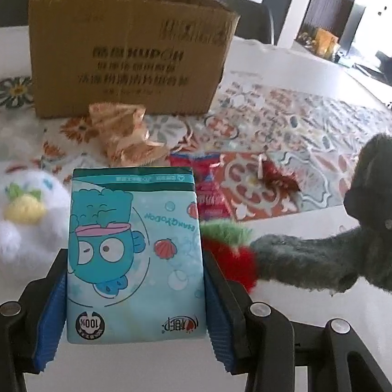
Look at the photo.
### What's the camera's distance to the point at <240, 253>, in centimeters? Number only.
17.8

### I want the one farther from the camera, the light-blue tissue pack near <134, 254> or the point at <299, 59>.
point at <299, 59>

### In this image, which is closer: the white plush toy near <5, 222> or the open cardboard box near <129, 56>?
white plush toy

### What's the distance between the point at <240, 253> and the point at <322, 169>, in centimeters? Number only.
27.6

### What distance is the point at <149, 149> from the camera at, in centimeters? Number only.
28.7

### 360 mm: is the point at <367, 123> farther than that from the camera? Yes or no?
Yes.

